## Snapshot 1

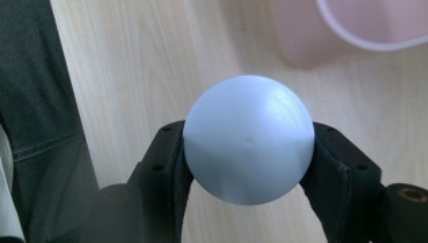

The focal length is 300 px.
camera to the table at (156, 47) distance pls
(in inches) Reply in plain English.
9.7 inches from the camera.

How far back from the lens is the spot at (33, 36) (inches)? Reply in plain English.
That's 12.3 inches.

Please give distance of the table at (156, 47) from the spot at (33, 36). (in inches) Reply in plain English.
They're about 6.3 inches apart.

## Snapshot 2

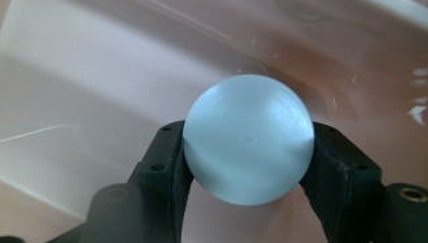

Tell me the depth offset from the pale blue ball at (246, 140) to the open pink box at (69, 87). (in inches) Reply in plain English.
About 3.9 inches.

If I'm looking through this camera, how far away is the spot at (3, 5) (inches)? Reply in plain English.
Estimated at 7.1 inches.

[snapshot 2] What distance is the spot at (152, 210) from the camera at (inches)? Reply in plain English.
It's about 2.9 inches away.

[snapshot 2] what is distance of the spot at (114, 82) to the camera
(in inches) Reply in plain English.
About 7.2 inches from the camera.

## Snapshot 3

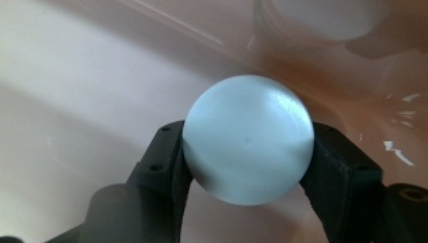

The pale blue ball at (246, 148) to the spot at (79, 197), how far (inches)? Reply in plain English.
I'd say 4.5 inches.

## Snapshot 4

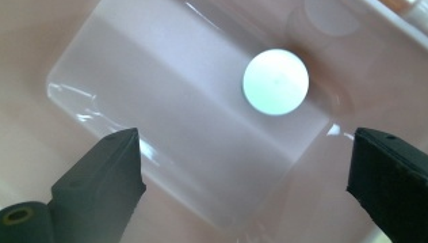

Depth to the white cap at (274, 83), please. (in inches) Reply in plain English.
The camera is 7.0 inches from the white cap at (274, 83).

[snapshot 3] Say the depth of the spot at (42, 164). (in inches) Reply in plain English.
6.1 inches, roughly.

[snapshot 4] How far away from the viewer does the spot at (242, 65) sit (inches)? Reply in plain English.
Approximately 9.2 inches.

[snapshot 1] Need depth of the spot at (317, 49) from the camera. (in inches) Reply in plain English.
Approximately 9.2 inches.

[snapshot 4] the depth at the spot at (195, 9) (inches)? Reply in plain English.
It's roughly 9.3 inches from the lens.

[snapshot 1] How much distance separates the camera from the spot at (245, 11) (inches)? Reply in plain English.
Estimated at 9.3 inches.

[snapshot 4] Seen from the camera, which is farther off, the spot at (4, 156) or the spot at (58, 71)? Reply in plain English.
My answer is the spot at (58, 71).

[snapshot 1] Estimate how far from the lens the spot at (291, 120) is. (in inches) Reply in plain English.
Maybe 3.4 inches.

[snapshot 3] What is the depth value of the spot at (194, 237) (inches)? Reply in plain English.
About 6.2 inches.

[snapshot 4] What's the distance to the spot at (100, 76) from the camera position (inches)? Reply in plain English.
Maybe 9.6 inches.

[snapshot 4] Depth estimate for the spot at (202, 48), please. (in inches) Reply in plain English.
9.3 inches, roughly.

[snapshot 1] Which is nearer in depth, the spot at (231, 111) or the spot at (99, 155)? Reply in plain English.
It looks like the spot at (231, 111) is nearer.

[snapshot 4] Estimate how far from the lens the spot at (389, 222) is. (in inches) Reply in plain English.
About 3.1 inches.

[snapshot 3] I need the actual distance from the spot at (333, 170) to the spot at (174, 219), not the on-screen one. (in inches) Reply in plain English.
About 1.7 inches, straight-line.

